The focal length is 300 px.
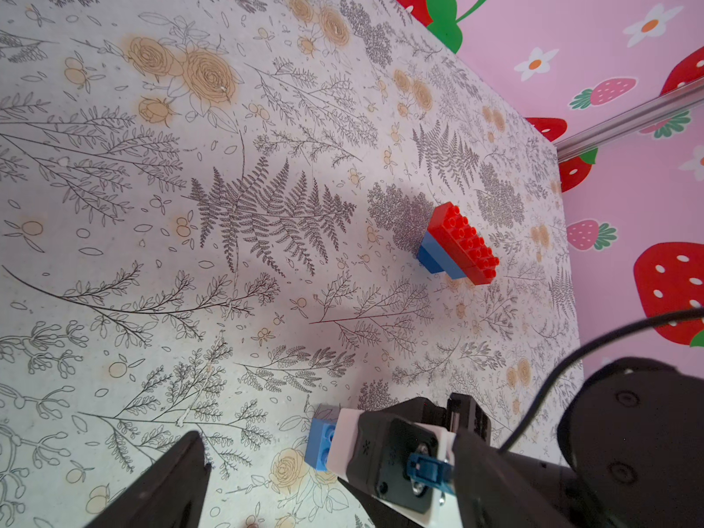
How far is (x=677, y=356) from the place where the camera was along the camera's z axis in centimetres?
56.0

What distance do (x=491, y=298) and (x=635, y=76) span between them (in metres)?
0.519

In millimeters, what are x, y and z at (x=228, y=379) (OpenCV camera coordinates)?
(-90, 79, 207)

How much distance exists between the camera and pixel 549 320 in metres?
0.552

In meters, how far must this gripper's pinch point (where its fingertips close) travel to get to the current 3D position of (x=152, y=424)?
0.150

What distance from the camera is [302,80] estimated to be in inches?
11.74

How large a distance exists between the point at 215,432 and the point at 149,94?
0.230 metres

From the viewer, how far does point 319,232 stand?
27.9 centimetres

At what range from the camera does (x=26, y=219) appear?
156mm

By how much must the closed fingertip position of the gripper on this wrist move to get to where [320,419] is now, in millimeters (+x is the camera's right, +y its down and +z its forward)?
(-21, 70, 153)

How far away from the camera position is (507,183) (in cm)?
54.2

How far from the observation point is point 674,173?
612mm

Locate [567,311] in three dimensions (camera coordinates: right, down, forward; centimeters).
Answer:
(42.7, 9.0, 61.2)

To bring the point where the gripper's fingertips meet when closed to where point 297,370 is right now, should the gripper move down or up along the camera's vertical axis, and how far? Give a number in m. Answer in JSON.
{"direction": "down", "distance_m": 0.030}

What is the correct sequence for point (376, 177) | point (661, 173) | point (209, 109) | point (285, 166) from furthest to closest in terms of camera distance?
point (661, 173)
point (376, 177)
point (285, 166)
point (209, 109)

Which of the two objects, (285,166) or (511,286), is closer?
(285,166)

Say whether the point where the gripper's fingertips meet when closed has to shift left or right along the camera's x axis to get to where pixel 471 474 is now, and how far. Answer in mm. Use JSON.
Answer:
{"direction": "right", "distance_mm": 39}

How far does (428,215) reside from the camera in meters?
0.386

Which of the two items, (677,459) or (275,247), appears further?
(275,247)

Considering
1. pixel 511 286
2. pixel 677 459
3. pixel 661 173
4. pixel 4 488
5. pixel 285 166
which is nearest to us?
pixel 677 459

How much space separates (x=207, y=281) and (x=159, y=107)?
0.124m

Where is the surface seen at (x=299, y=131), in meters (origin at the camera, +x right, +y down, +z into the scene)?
(-0.051, -0.119, 0.285)

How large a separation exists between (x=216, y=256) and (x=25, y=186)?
0.109 meters

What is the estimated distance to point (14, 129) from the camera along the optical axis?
0.158 metres

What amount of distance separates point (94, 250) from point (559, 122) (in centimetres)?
86.8

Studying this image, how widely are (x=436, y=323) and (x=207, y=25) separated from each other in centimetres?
35.6

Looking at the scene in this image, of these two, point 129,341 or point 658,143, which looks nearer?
point 129,341
